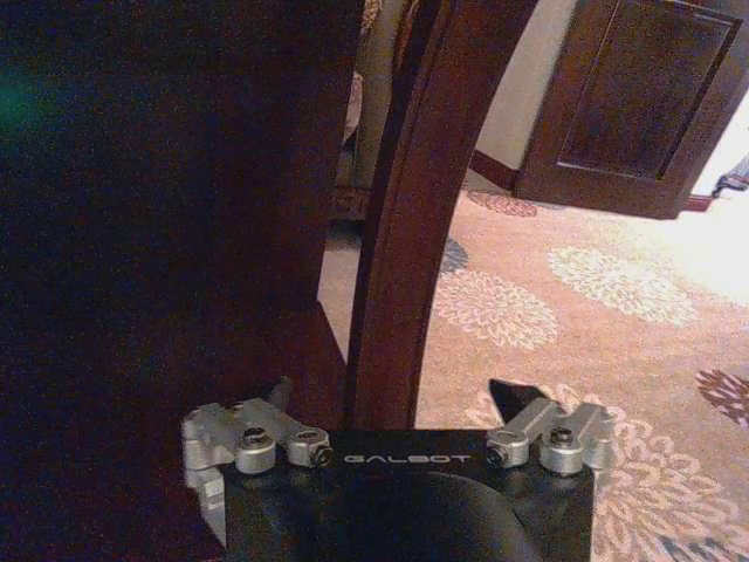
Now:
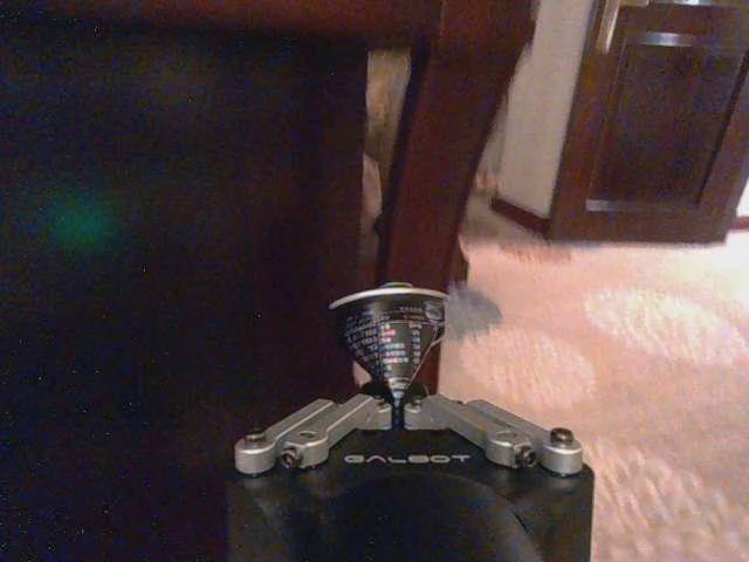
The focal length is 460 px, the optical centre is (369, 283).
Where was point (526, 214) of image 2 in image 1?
[498, 165]
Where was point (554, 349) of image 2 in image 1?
[519, 296]
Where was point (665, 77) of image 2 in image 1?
[652, 40]
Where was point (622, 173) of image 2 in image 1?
[595, 136]
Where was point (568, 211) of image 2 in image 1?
[539, 167]
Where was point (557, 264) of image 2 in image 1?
[524, 217]
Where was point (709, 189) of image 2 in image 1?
[673, 163]
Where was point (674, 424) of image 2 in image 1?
[629, 374]
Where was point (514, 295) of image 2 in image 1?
[481, 242]
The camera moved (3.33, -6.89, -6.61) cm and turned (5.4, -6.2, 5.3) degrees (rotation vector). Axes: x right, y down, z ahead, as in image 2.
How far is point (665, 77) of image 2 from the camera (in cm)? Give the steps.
In image 1: (652, 40)
Lens distortion: small
Corrected for the turn = (652, 40) rotated by (-5.4, 6.2, -5.3) degrees = (686, 50)
Parallax in y = 50 - 77 = -27 px
Pixels from centre = 50 - 283 = -233 px
Depth = (focal length * move down - pixels from centre * move ahead) / parallax = (460 * (-6.89) - (-233) * (-6.61)) / (-27) = (-3169.4 - 1540.13) / (-27) = -4709.53 / (-27) = 174.4 cm
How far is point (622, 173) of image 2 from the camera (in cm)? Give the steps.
In image 1: (595, 136)
Lens distortion: small
Corrected for the turn = (595, 136) rotated by (-5.4, 6.2, -5.3) degrees = (639, 152)
Parallax in y = 152 - 173 = -21 px
Pixels from centre = 152 - 283 = -131 px
Depth = (focal length * move down - pixels from centre * move ahead) / parallax = (460 * (-6.89) - (-131) * (-6.61)) / (-21) = (-3169.4 - 865.91) / (-21) = -4035.31 / (-21) = 192.2 cm
